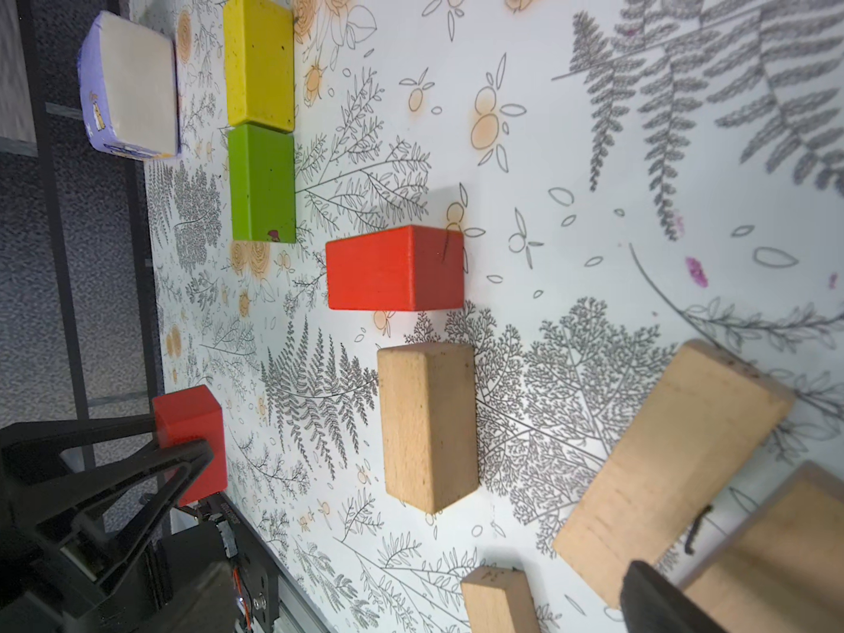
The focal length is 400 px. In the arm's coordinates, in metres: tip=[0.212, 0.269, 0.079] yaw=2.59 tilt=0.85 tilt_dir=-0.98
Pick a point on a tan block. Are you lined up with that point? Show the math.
Tan block: at (427, 375)
Spot straight below the gripper: (564, 487)
Gap right in the image ≈ -0.041 m
Gap up in the image ≈ 0.036 m
Image right, in the arm's axes = (cos(yaw), sin(yaw)) = (cos(2.59), sin(2.59)) = (-0.852, 0.524)
Image up, in the arm's axes = (-sin(yaw), cos(yaw)) = (-0.524, -0.852)
Move = gap right × image right + gap up × image up = -0.041 × (-0.852, 0.524) + 0.036 × (-0.524, -0.852) = (0.016, -0.052) m
New position = tip + move = (0.212, 0.269) + (0.016, -0.052) = (0.228, 0.217) m
Length of the move = √(0.016² + (-0.052)²) = 0.054 m
Lined up (within 0.02 m)? 0.054 ≥ 0.02, so no
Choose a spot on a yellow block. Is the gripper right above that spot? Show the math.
Yellow block: at (257, 23)
Spot straight below the gripper: (564, 487)
Gap right in the image ≈ -0.178 m
Gap up in the image ≈ 0.202 m
Image right, in the arm's axes = (cos(yaw), sin(yaw)) = (cos(2.59), sin(2.59)) = (-0.852, 0.524)
Image up, in the arm's axes = (-sin(yaw), cos(yaw)) = (-0.524, -0.852)
Move = gap right × image right + gap up × image up = -0.178 × (-0.852, 0.524) + 0.202 × (-0.524, -0.852) = (0.046, -0.265) m
New position = tip + move = (0.212, 0.269) + (0.046, -0.265) = (0.258, 0.004) m
Length of the move = √(0.046² + (-0.265)²) = 0.269 m
Lined up (within 0.02 m)? 0.269 ≥ 0.02, so no
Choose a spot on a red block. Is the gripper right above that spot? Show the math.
Red block: at (395, 269)
Spot straight below the gripper: (564, 487)
Gap right in the image ≈ -0.055 m
Gap up in the image ≈ 0.072 m
Image right, in the arm's axes = (cos(yaw), sin(yaw)) = (cos(2.59), sin(2.59)) = (-0.852, 0.524)
Image up, in the arm's axes = (-sin(yaw), cos(yaw)) = (-0.524, -0.852)
Move = gap right × image right + gap up × image up = -0.055 × (-0.852, 0.524) + 0.072 × (-0.524, -0.852) = (0.009, -0.090) m
New position = tip + move = (0.212, 0.269) + (0.009, -0.090) = (0.221, 0.179) m
Length of the move = √(0.009² + (-0.090)²) = 0.090 m
Lined up (within 0.02 m)? 0.090 ≥ 0.02, so no
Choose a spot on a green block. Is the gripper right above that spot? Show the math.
Green block: at (261, 151)
Spot straight below the gripper: (564, 487)
Gap right in the image ≈ -0.184 m
Gap up in the image ≈ 0.141 m
Image right, in the arm's axes = (cos(yaw), sin(yaw)) = (cos(2.59), sin(2.59)) = (-0.852, 0.524)
Image up, in the arm's axes = (-sin(yaw), cos(yaw)) = (-0.524, -0.852)
Move = gap right × image right + gap up × image up = -0.184 × (-0.852, 0.524) + 0.141 × (-0.524, -0.852) = (0.083, -0.217) m
New position = tip + move = (0.212, 0.269) + (0.083, -0.217) = (0.295, 0.052) m
Length of the move = √(0.083² + (-0.217)²) = 0.232 m
Lined up (within 0.02 m)? 0.232 ≥ 0.02, so no
